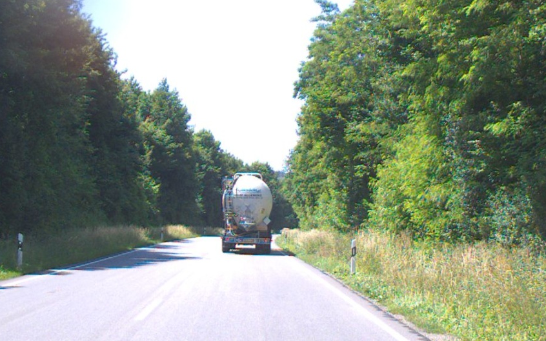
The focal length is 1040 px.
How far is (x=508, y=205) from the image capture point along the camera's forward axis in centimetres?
2765

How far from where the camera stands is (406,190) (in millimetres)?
39894

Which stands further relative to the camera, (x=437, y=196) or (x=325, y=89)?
(x=325, y=89)

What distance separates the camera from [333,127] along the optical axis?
5835cm

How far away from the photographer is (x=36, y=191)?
50.1 m

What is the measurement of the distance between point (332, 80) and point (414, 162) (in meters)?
23.0

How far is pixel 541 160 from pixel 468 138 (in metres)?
7.00

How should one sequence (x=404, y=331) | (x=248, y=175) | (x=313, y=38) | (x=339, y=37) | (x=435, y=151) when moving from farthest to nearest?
(x=313, y=38)
(x=339, y=37)
(x=248, y=175)
(x=435, y=151)
(x=404, y=331)

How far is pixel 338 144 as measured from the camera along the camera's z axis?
59.4 meters

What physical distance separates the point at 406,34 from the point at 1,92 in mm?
19968

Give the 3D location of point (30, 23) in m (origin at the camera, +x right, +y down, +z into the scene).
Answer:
(-8.99, -5.20, 38.93)

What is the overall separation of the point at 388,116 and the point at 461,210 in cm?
2004

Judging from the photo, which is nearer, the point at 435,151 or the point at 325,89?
the point at 435,151

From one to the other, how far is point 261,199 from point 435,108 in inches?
601

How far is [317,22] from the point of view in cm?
6601

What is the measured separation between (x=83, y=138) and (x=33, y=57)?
1292 inches

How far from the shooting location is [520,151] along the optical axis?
93.2ft

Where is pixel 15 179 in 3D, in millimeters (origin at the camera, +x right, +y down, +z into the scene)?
(-11024, 380, 44641)

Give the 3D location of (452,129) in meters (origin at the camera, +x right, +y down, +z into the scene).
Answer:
(5.83, -1.27, 34.00)

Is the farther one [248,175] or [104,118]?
[104,118]

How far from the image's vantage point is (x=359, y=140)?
54.8 metres

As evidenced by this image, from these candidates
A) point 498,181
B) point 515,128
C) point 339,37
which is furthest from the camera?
point 339,37

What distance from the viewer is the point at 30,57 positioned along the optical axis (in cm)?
4069
